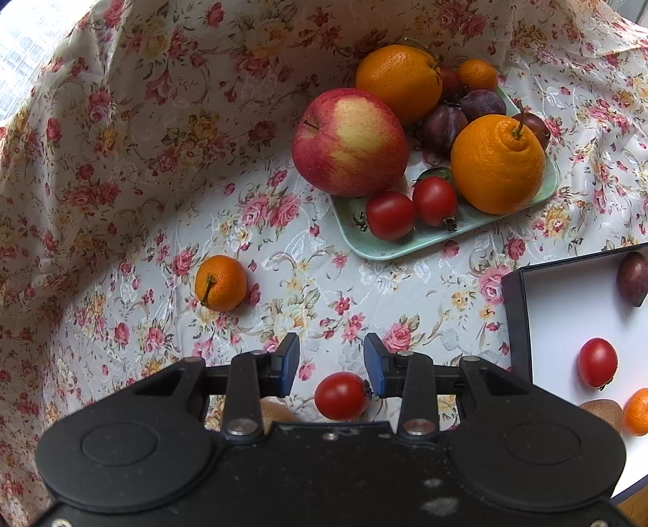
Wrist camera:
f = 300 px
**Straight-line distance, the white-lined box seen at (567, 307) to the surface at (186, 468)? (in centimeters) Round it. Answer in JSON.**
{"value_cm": 24}

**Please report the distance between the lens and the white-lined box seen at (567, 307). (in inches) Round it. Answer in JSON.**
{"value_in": 7}

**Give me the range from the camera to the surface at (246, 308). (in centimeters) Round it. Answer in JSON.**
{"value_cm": 23}

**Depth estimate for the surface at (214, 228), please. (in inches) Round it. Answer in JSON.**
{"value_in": 10}

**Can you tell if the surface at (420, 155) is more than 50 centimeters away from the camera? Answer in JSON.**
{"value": false}

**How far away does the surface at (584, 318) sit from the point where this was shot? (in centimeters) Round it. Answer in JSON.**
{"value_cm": 17}

